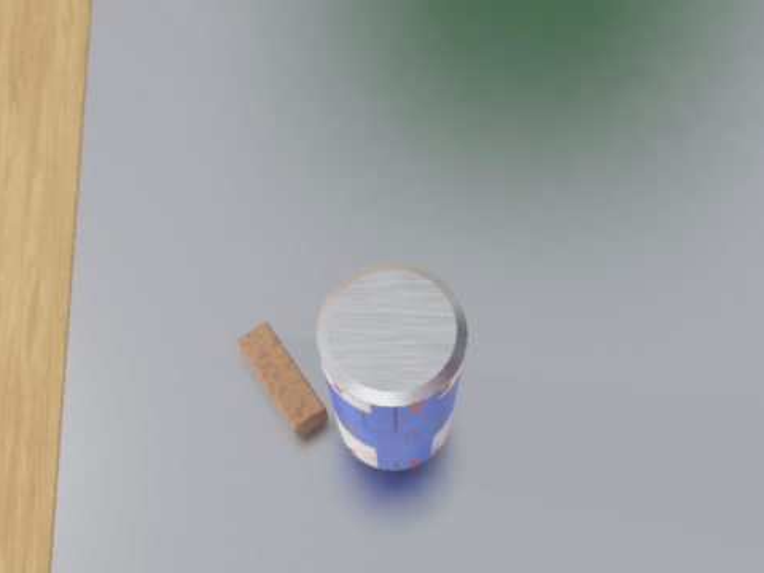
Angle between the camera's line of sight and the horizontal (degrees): 70
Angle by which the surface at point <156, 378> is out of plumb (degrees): 90
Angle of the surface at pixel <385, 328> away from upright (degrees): 90
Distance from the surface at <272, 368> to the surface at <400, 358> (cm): 13
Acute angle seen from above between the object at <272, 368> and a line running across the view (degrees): 56
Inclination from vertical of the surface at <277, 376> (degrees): 90
